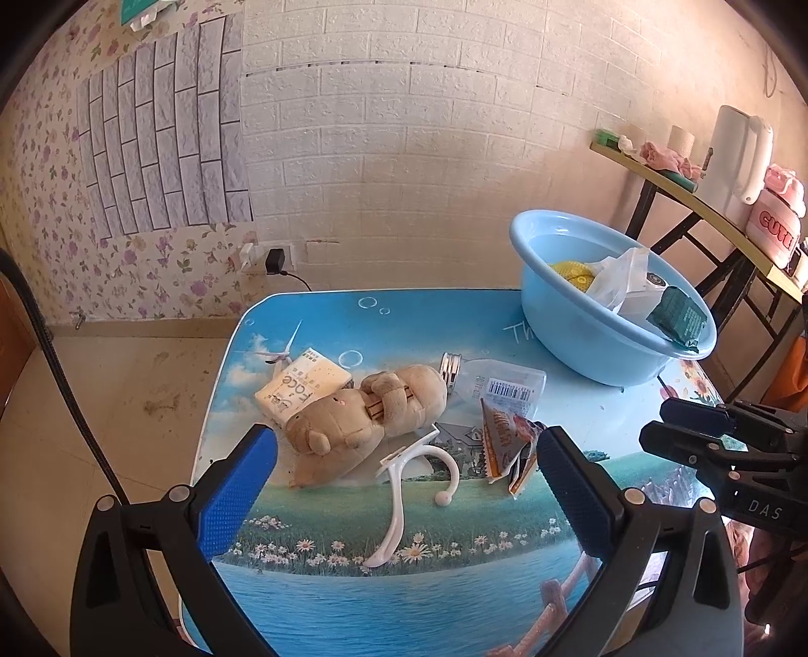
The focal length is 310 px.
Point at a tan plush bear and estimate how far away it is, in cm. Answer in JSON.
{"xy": [341, 427], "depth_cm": 16.7}
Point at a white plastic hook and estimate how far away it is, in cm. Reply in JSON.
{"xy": [394, 464], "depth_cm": 18.4}
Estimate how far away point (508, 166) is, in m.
0.663
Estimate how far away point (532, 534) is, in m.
0.162
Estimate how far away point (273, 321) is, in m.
0.299
